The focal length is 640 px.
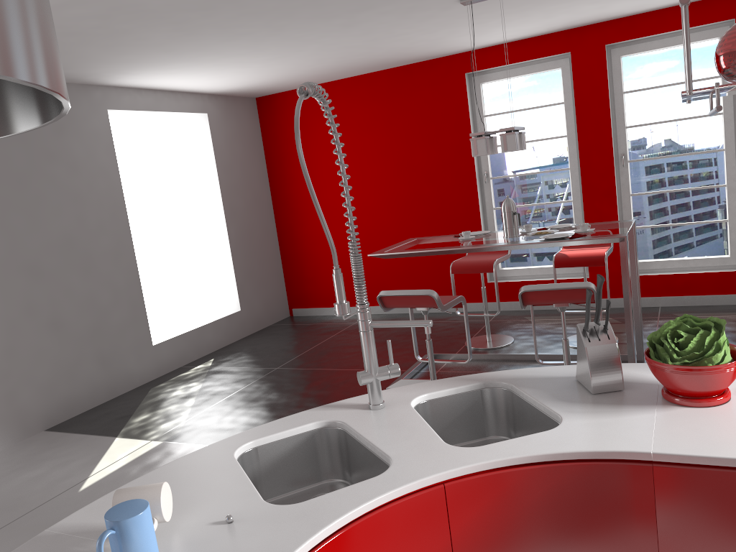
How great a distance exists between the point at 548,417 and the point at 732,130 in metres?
4.89

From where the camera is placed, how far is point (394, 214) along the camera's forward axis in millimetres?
6880

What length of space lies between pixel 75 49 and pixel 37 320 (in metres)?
2.00

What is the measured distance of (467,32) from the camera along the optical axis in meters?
5.30

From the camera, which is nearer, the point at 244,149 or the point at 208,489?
the point at 208,489

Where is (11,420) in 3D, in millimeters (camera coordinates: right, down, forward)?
(-2548, 1031, 4560)

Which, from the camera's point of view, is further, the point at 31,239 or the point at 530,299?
the point at 31,239

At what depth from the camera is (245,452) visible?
1.72 m

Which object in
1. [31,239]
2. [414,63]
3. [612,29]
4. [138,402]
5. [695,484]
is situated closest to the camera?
[695,484]

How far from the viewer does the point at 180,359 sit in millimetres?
6071

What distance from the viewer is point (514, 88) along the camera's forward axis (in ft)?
20.3

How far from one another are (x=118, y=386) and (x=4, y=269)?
1389mm

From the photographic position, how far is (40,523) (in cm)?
332

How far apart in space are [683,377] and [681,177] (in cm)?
479

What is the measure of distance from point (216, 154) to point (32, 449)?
11.3 ft

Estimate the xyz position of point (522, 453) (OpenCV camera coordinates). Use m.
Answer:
(0.35, 0.40, 1.45)

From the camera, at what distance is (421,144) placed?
21.6 feet

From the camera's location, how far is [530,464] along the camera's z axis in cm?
146

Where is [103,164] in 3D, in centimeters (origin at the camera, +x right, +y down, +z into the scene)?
(-224, -94, 539)

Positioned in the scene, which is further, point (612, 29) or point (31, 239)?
point (612, 29)

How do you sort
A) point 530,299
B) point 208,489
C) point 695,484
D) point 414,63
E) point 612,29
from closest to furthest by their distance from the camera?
point 695,484
point 208,489
point 530,299
point 612,29
point 414,63

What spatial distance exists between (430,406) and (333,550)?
0.72 meters

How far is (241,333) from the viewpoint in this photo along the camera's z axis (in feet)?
22.7
